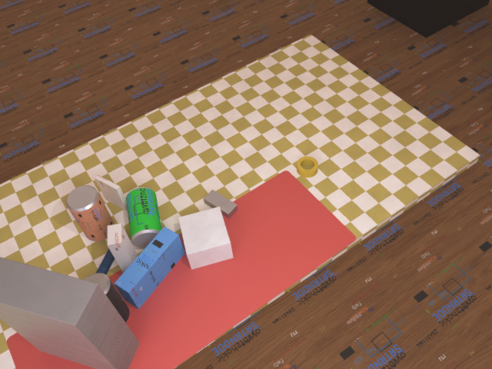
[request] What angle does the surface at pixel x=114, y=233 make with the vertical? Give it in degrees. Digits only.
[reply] 90
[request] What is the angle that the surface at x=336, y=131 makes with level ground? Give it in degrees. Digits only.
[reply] 0
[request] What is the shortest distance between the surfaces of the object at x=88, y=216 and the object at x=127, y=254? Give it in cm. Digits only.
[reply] 7.6
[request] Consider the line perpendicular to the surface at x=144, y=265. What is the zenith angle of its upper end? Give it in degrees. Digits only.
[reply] 0
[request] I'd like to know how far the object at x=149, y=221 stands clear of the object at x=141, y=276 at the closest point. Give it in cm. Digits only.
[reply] 1.3
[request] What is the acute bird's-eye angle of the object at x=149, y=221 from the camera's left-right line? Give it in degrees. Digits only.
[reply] 76
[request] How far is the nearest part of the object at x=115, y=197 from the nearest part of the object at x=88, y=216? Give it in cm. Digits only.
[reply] 3.5
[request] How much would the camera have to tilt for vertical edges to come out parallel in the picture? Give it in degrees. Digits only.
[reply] 52
